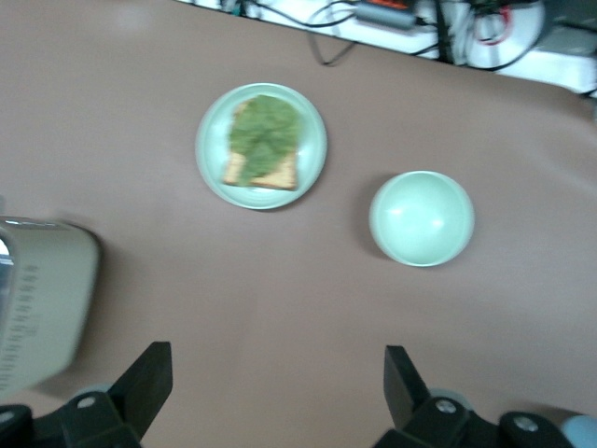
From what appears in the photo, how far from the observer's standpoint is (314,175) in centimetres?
55.9

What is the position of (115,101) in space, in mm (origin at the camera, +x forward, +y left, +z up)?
(616, 320, 218)

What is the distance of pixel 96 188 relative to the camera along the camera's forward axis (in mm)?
615

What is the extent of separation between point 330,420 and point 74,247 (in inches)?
18.80

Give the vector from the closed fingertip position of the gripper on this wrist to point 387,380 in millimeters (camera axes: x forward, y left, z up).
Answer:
(-19, -45, 1)

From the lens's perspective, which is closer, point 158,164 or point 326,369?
point 326,369

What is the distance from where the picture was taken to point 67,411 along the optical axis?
0.333 ft

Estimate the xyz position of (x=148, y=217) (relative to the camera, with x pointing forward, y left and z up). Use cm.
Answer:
(60.4, 25.6, 1.7)

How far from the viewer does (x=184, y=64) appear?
60.6cm

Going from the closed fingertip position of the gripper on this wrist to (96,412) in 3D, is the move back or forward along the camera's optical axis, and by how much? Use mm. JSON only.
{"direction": "back", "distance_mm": 64}

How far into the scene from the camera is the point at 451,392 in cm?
54.8

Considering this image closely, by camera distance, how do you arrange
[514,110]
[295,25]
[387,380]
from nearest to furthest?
[387,380] < [514,110] < [295,25]

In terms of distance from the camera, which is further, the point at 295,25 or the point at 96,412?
the point at 295,25

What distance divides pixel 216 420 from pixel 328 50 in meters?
0.626

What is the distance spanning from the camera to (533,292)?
0.540 meters

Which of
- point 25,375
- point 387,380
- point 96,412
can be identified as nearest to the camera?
point 96,412

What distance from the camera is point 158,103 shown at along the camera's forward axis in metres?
0.608

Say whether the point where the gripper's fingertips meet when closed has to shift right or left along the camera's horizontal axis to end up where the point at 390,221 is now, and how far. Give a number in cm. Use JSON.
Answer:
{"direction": "right", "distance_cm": 14.5}

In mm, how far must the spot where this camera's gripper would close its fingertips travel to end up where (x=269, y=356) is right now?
439

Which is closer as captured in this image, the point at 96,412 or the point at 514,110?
the point at 96,412

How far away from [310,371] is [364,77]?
1.554ft

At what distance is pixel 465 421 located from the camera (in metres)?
0.099

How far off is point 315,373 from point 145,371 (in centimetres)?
48.5

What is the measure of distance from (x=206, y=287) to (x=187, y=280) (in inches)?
1.40

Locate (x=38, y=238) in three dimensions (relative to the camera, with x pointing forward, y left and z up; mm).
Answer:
(490, 360, -14)

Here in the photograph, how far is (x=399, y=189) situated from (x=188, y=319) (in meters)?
0.395

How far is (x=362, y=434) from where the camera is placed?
1.836ft
